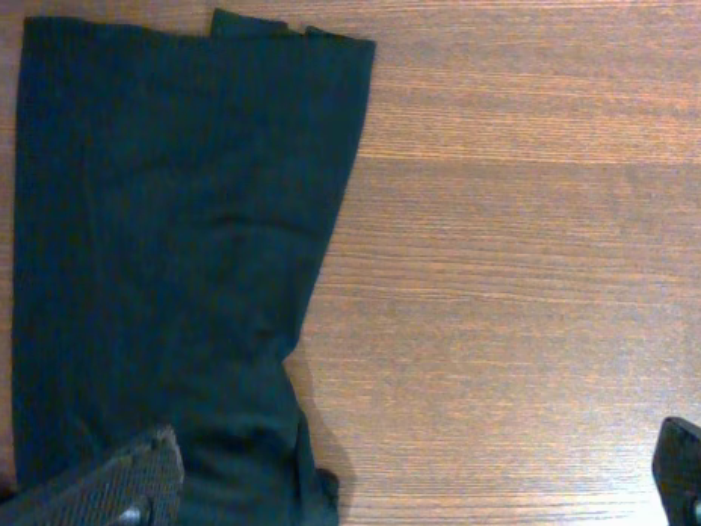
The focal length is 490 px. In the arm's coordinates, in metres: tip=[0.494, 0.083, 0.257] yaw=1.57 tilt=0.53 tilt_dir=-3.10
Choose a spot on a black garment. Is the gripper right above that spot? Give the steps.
Black garment: pixel (189, 133)
Going straight down, the gripper lands at: (428, 345)
Offset right in the picture ≈ -0.179 m
Offset up in the picture ≈ 0.154 m
Picture right, in the arm's axes = (cos(yaw), sin(yaw)) = (cos(1.57), sin(1.57)) = (0.001, 1.000)
Picture up, in the arm's axes = (-sin(yaw), cos(yaw)) = (-1.000, 0.001)
Move = offset right × picture right + offset up × picture up = -0.179 × (0.001, 1.000) + 0.154 × (-1.000, 0.001) = (-0.154, -0.179) m
New position = tip + move = (0.494, 0.083) + (-0.154, -0.179) = (0.340, -0.096) m
Length of the move = √((-0.154)² + (-0.179)²) = 0.236 m
Lined up (within 0.02 m)? 0.236 ≥ 0.02, so no
